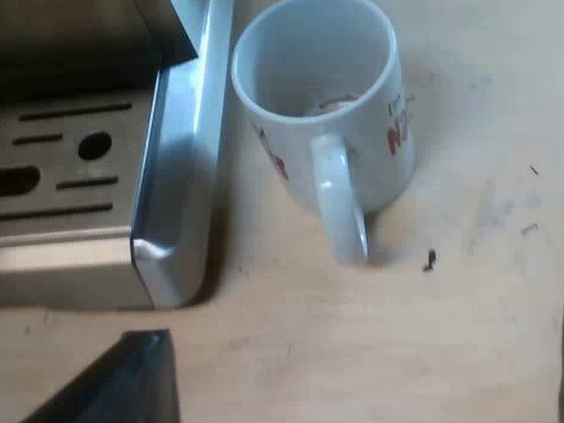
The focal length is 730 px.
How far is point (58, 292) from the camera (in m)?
0.388
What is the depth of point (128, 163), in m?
0.384
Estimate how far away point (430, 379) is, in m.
0.360
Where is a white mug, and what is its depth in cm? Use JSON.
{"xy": [315, 65], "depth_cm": 40.1}
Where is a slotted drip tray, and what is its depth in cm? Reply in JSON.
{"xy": [50, 168], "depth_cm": 39.2}
